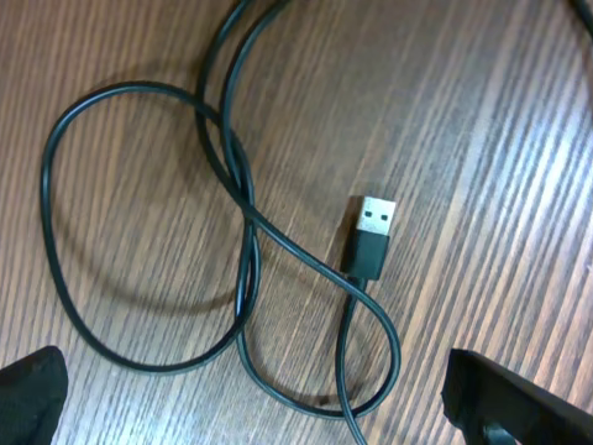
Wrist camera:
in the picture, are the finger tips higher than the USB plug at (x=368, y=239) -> No.
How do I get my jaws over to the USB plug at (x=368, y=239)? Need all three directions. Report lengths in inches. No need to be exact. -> 2 in to the right, 0 in up and 2 in forward in the gripper frame.
